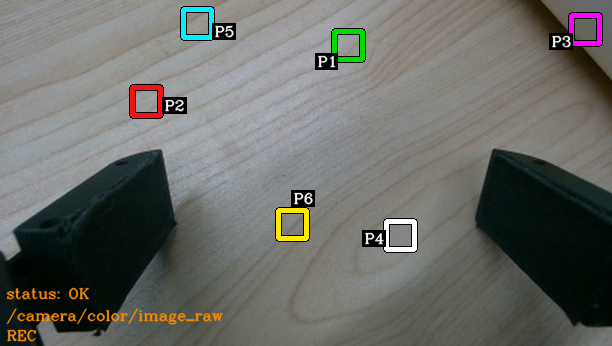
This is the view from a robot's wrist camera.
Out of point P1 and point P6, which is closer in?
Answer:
point P6
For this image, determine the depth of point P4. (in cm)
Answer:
9.8 cm
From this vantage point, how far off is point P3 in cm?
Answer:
11.8 cm
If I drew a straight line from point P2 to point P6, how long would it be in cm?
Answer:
7.0 cm
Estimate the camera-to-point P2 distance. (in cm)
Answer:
11.3 cm
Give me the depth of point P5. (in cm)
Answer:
12.7 cm
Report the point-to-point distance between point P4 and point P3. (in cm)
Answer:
10.8 cm
